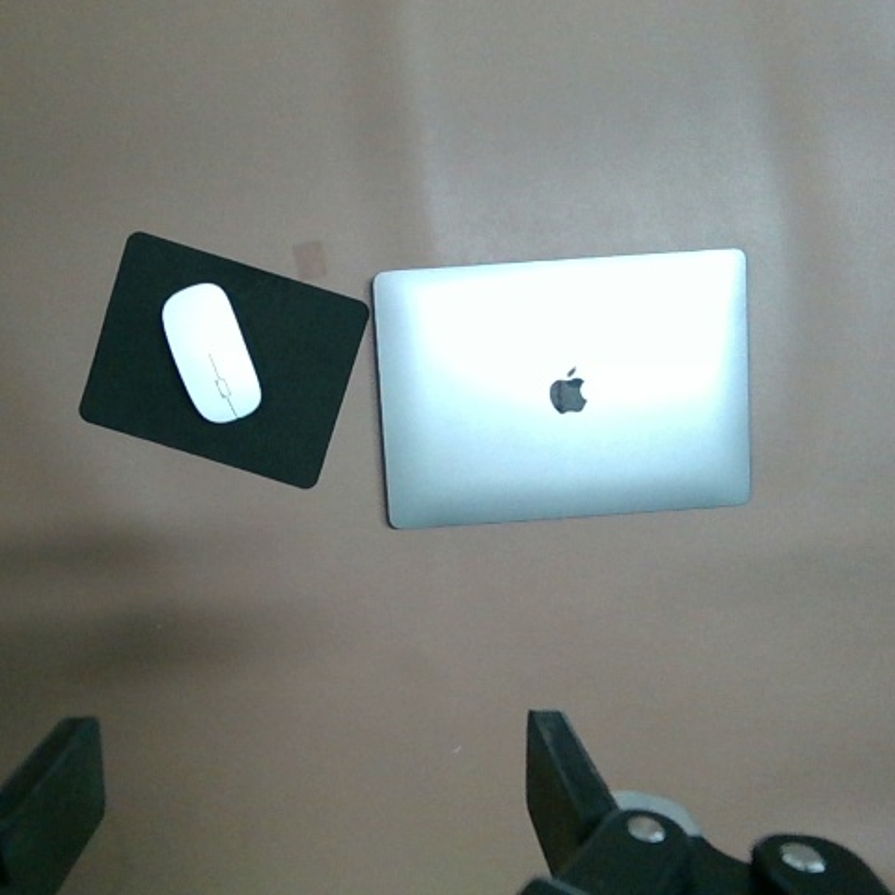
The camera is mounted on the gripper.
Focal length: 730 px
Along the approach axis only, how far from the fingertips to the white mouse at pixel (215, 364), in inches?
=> 16.6 in
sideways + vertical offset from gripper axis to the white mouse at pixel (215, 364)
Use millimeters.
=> left: 109 mm; up: 98 mm
